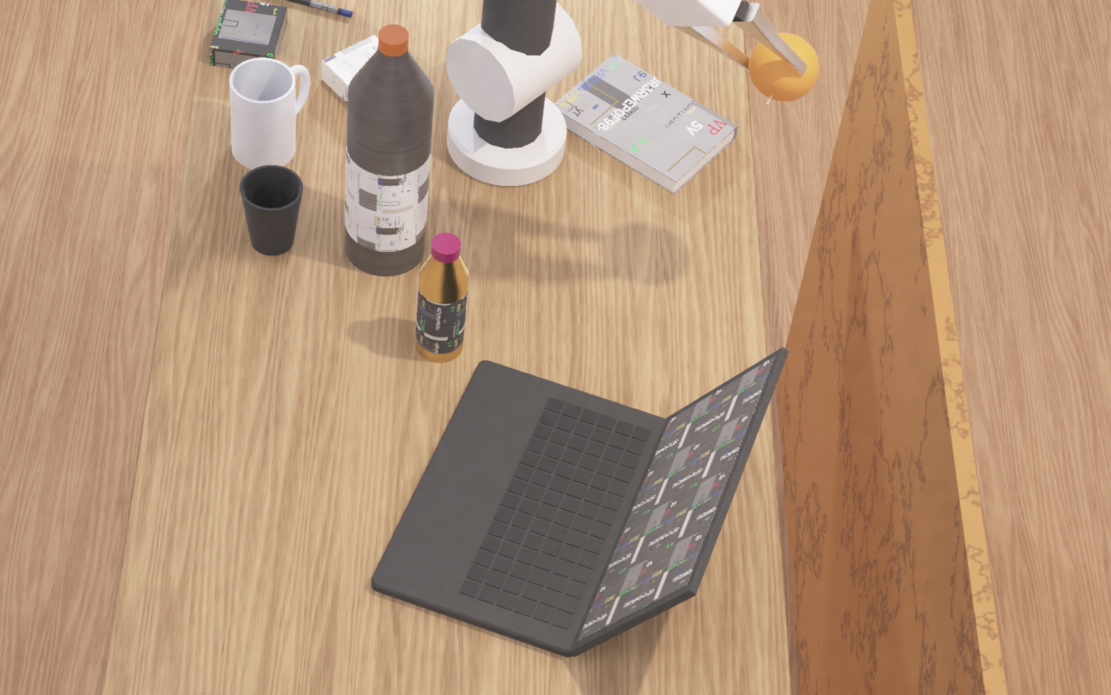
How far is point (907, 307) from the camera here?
8.406 feet

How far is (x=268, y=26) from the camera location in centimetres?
273.0

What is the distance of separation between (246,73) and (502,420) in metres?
0.510

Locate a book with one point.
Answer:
(645, 123)

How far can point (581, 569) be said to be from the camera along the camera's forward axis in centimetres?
229.0

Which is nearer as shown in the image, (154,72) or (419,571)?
(419,571)

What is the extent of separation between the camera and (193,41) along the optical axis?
3812mm

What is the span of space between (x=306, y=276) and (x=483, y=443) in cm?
29.7

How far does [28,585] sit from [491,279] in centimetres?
93.4

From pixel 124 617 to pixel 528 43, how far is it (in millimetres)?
749

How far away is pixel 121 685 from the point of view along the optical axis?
2.177 meters

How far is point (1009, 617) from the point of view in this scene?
126.40 inches

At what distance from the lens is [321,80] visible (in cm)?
272.1

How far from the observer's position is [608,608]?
87.21 inches

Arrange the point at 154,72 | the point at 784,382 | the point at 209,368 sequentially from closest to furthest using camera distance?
1. the point at 209,368
2. the point at 784,382
3. the point at 154,72

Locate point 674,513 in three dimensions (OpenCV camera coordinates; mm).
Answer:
(114, 159, 2234)

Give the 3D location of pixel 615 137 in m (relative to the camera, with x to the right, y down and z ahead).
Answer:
(0.069, -0.239, 2.671)

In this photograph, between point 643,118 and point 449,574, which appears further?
point 643,118
